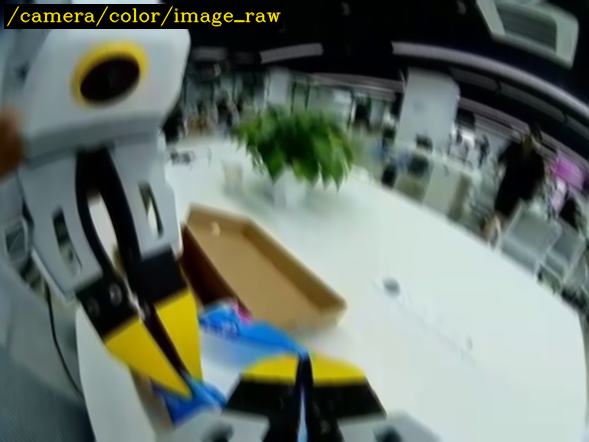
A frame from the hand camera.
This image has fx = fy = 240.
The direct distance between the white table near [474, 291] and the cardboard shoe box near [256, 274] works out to 21 inches.
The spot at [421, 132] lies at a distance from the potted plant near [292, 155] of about 203 inches.
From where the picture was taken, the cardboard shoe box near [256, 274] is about 15 inches away.
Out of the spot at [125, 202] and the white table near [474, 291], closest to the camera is the spot at [125, 202].
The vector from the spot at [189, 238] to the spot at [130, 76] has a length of 15 inches.
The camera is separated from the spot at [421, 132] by 180 inches.
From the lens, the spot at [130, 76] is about 2 inches away.
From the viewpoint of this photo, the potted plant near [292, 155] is 26 inches away.
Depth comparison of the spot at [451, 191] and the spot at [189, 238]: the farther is the spot at [451, 191].
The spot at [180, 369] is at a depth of 3 inches.
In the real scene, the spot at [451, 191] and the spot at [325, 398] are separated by 125 inches, point to point.
